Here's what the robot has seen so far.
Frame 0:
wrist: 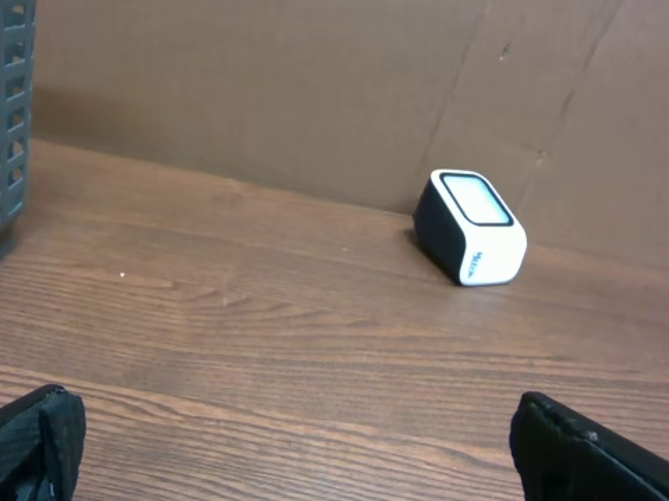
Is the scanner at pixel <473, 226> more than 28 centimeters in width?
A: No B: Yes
A

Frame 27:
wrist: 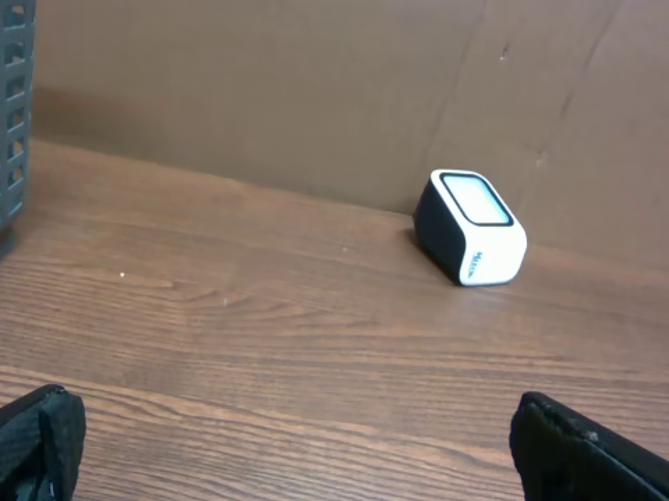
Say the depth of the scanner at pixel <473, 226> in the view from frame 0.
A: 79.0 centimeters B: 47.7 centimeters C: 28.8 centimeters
B

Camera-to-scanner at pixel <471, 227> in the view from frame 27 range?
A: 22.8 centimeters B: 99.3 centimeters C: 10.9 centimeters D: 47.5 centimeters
D

